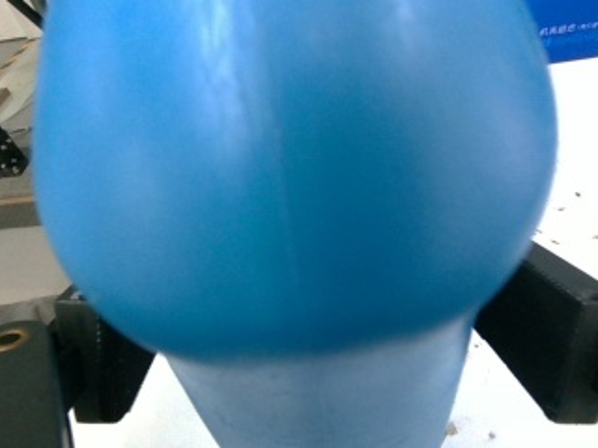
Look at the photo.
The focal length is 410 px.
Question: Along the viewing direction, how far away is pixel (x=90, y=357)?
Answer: 0.07 meters.

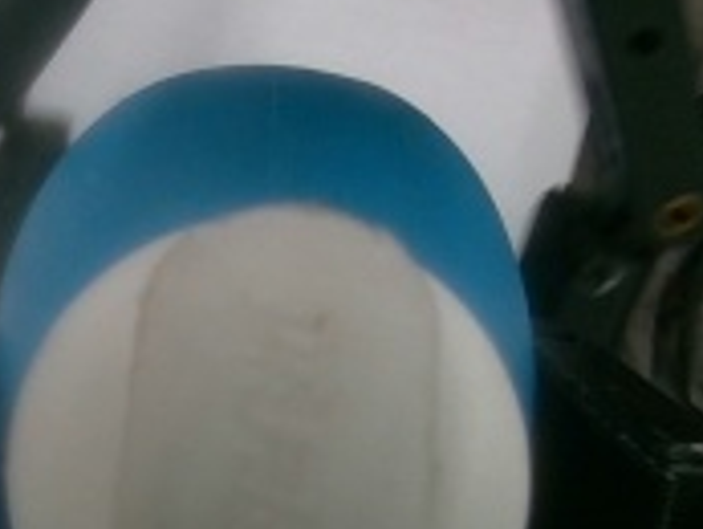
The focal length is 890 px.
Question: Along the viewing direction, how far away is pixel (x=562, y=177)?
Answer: 0.40 meters.

